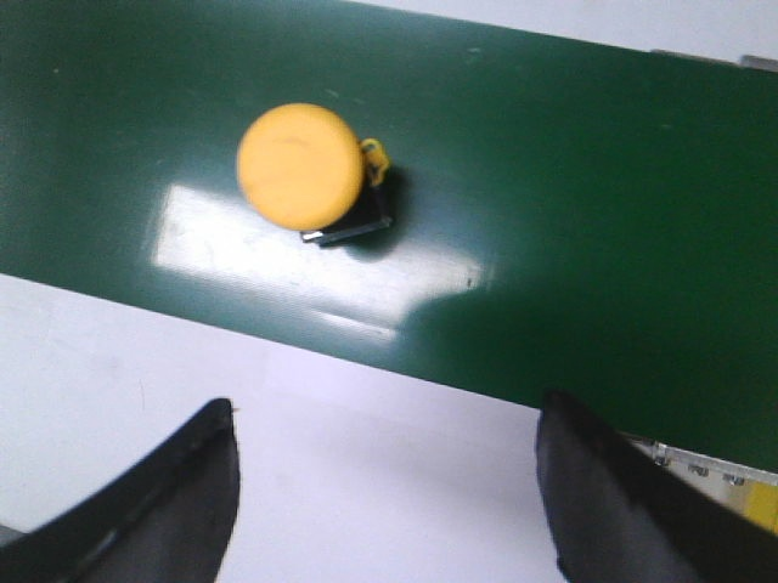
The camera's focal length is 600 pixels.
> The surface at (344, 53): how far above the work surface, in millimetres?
Its height is 68 millimeters.
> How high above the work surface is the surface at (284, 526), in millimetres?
It's 0 millimeters up.
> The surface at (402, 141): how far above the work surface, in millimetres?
It's 68 millimeters up.
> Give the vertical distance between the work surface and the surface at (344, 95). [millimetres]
Its height is 68 millimeters.
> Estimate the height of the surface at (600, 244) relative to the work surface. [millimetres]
Its height is 68 millimeters.
